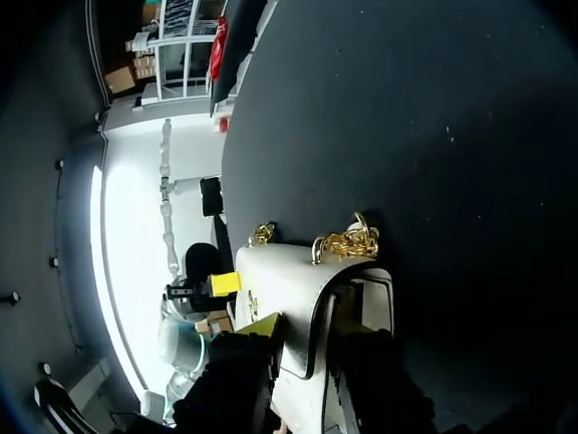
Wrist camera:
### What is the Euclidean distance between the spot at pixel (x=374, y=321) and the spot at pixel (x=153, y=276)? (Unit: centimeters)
~304.4 centimeters.

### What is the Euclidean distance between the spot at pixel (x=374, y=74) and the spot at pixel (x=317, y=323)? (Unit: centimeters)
~13.6 centimeters.

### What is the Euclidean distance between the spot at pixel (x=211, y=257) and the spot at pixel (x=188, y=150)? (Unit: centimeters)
~323.8 centimeters.

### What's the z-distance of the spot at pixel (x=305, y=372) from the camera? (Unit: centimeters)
~8.1 centimeters.

